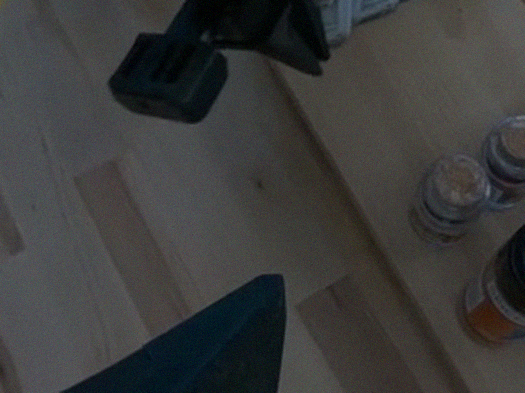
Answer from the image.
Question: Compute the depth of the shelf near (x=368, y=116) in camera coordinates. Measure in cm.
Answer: In camera coordinates, the shelf near (x=368, y=116) has a depth of 39.5 cm.

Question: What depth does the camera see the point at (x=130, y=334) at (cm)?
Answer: The point at (x=130, y=334) sits 39.6 cm from the camera.

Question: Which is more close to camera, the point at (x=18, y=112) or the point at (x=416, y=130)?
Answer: Measured from the camera, the closer of the point at (x=18, y=112) and the point at (x=416, y=130) is the point at (x=416, y=130).

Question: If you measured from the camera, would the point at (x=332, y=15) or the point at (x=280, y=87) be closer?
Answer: Depth-wise, of the point at (x=332, y=15) and the point at (x=280, y=87), the nearer is the point at (x=332, y=15).

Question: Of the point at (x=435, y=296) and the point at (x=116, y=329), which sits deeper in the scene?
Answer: In terms of distance to the camera, between the point at (x=435, y=296) and the point at (x=116, y=329) the larger belongs to the point at (x=116, y=329).

